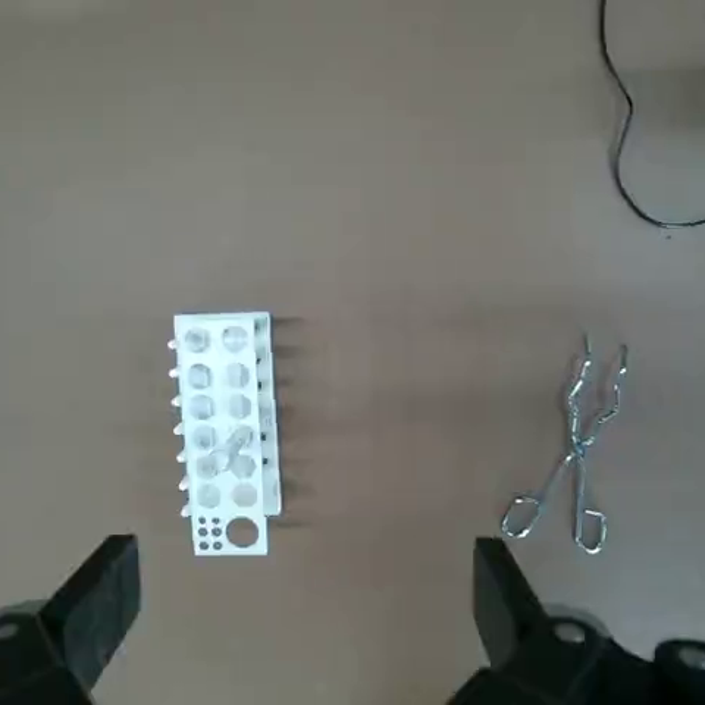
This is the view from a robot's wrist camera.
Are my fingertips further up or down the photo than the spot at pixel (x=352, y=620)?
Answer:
up
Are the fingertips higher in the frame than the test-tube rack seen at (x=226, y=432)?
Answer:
no
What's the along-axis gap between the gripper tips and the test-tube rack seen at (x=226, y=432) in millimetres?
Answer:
approximately 358 mm
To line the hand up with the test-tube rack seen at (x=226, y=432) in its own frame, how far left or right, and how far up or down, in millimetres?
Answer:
101 mm left, 61 mm down
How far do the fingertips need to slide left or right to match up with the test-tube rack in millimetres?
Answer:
101 mm left
